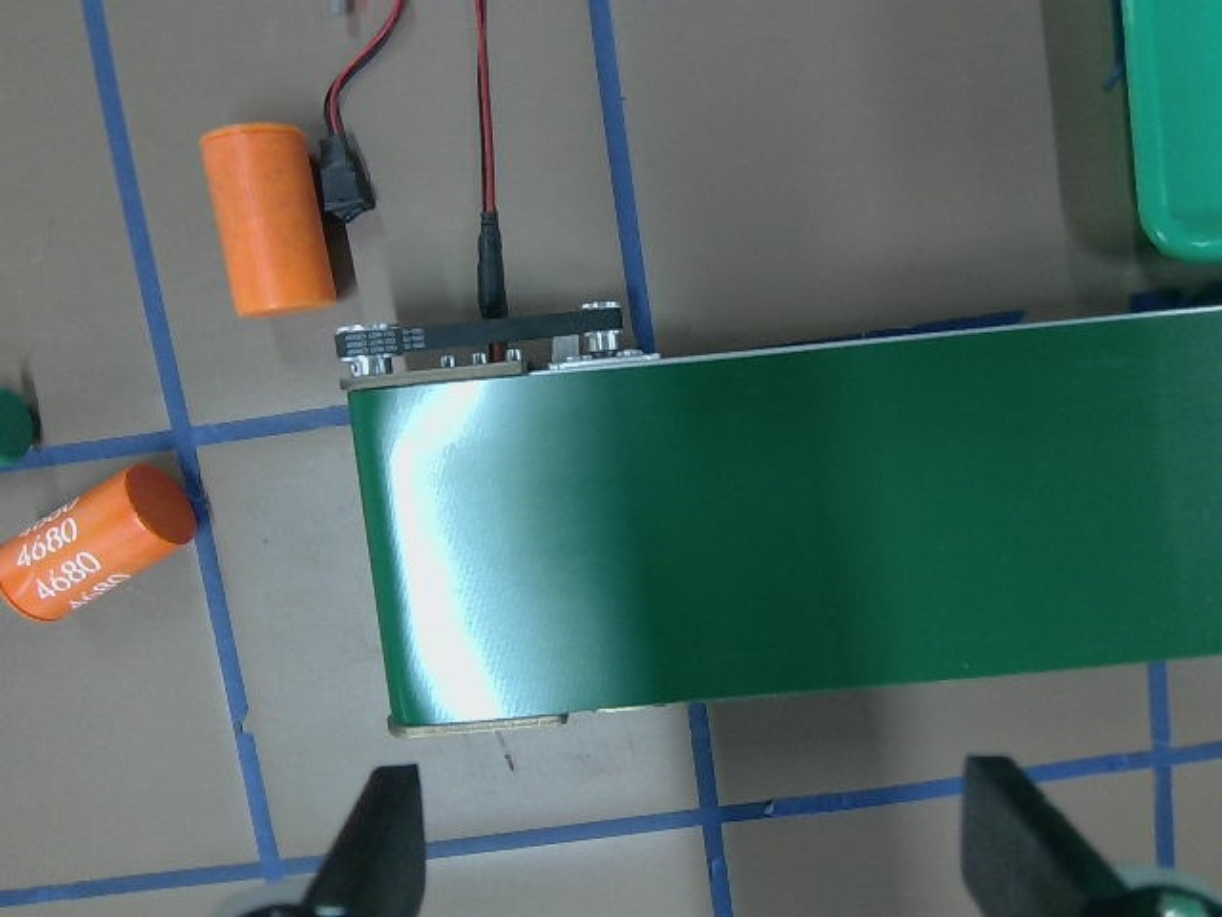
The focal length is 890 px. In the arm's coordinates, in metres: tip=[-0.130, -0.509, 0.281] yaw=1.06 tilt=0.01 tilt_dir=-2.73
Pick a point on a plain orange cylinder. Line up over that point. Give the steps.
Plain orange cylinder: pixel (256, 163)
Going straight down, the gripper lands at: (651, 540)
Offset right in the image ≈ -0.169 m
Offset up in the image ≈ 0.167 m
Image right, in the arm's axes = (cos(yaw), sin(yaw)) = (cos(1.06), sin(1.06)) = (0.489, 0.872)
Image up, in the arm's axes = (-sin(yaw), cos(yaw)) = (-0.872, 0.489)
Move = offset right × image right + offset up × image up = -0.169 × (0.489, 0.872) + 0.167 × (-0.872, 0.489) = (-0.228, -0.066) m
New position = tip + move = (-0.130, -0.509) + (-0.228, -0.066) = (-0.358, -0.575) m
Length of the move = √((-0.228)² + (-0.066)²) = 0.237 m
Lined up already (within 0.02 m)? 0.237 ≥ 0.02, so no
